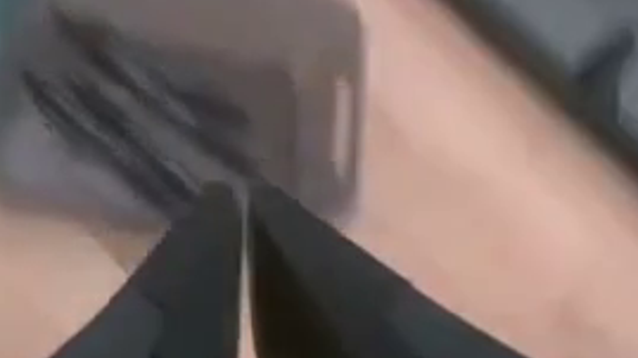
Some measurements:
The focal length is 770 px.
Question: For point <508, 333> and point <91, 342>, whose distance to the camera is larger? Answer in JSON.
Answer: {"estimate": "point <508, 333>"}

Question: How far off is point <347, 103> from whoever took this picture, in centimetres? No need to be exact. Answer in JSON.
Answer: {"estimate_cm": 44}

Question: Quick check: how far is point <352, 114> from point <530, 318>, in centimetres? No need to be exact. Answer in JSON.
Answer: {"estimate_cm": 17}

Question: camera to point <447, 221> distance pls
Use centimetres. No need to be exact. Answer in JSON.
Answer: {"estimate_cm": 51}

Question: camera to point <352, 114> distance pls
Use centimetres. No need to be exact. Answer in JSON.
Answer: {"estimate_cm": 45}

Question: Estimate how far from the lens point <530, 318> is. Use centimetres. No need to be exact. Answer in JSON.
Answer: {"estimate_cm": 51}

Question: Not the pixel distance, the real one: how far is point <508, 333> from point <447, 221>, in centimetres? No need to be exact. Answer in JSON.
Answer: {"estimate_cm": 7}

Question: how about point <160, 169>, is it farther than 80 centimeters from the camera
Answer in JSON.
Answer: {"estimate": false}

